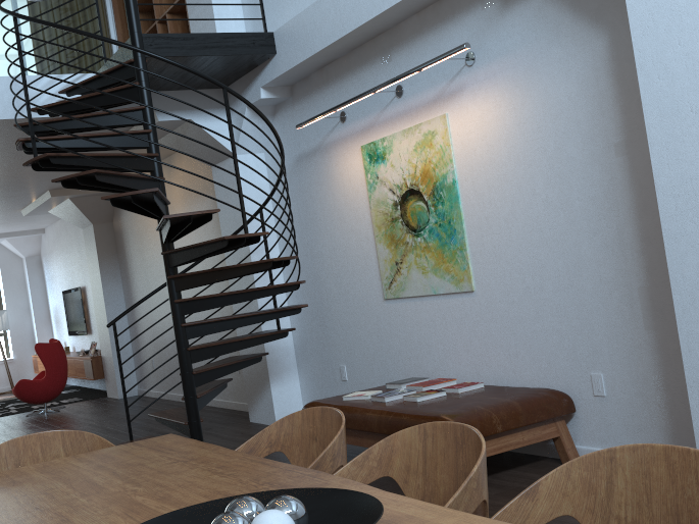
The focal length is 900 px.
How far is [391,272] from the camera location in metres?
6.90

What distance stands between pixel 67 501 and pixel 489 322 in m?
3.76

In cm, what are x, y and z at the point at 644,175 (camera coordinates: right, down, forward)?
(152, -44, 481)

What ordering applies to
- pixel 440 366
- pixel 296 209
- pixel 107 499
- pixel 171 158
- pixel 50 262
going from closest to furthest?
pixel 107 499, pixel 440 366, pixel 296 209, pixel 171 158, pixel 50 262

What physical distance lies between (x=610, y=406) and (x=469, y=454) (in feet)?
9.33

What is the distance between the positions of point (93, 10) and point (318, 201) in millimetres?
2609

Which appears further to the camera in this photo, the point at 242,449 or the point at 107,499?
the point at 242,449

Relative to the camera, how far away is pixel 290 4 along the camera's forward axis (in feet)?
25.3

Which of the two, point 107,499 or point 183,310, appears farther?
point 183,310

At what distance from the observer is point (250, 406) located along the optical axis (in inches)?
345

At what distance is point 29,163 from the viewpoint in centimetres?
618

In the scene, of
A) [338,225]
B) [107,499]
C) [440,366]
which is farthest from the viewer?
[338,225]

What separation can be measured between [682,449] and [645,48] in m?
2.78

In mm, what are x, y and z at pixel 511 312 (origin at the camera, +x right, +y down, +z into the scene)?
(1020, 320, 5808)

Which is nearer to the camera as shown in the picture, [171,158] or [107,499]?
[107,499]

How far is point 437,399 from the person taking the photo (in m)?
5.65

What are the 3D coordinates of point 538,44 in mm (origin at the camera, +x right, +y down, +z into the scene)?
(1082, -1255, 5322)

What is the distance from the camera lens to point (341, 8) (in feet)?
21.3

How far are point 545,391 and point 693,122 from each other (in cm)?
191

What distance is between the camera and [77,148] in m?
6.60

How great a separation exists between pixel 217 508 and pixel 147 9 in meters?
9.23

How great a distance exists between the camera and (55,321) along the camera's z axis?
55.7ft

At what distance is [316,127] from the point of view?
24.9 feet
